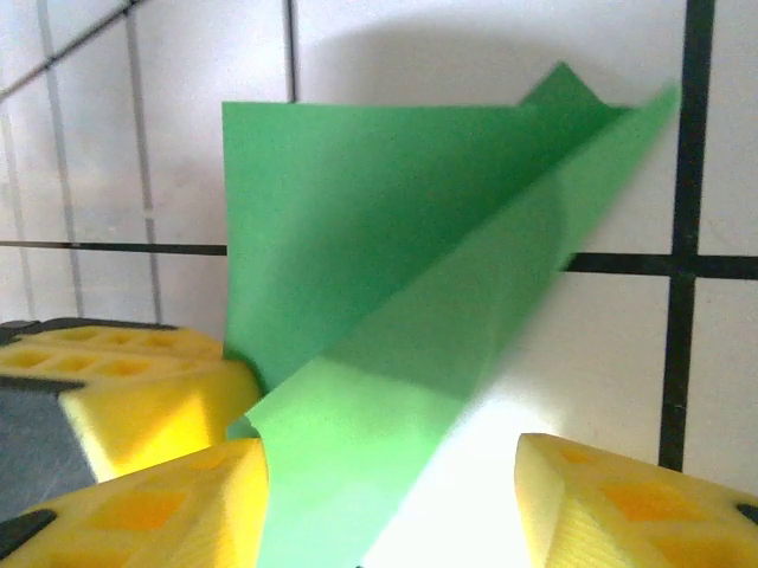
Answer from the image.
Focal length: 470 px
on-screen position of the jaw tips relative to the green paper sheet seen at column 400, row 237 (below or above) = below
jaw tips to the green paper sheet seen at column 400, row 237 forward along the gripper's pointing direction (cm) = 4
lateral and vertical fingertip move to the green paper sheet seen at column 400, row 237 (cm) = 0 right and 3 up
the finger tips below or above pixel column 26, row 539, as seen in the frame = above
